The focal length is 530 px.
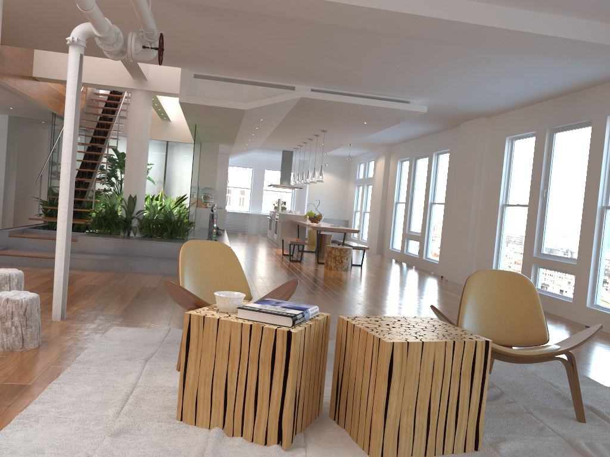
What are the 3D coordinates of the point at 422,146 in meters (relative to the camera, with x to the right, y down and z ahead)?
(2.46, -1.72, 11.09)

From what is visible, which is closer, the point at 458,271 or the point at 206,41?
the point at 206,41

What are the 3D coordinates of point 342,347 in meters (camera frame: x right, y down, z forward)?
(0.18, 0.58, 2.58)

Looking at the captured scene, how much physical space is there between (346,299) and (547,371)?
2680 mm

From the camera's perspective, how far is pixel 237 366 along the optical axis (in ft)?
7.61

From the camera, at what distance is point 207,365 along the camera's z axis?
93.5 inches

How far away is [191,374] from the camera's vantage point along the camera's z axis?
2.40 metres

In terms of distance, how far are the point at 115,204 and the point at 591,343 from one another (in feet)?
21.5

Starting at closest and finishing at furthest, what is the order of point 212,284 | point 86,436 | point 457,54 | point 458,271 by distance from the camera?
point 86,436, point 212,284, point 457,54, point 458,271

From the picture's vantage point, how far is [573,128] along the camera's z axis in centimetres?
646

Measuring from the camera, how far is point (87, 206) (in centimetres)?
933

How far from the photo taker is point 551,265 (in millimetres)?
6579

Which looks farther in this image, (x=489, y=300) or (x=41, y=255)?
(x=41, y=255)

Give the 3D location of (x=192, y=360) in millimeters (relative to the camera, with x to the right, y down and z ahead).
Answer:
(-510, 602, 2401)

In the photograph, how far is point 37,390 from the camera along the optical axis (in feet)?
8.82

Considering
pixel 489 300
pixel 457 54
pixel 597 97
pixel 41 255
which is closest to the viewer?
pixel 489 300

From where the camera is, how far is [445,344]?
2305mm

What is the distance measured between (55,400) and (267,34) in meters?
3.90

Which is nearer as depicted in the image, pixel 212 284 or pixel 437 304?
pixel 212 284

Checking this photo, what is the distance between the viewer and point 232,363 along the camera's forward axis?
2330 millimetres

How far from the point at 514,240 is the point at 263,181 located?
10.6m

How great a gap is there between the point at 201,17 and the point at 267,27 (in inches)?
24.2

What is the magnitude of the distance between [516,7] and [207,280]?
3269 mm
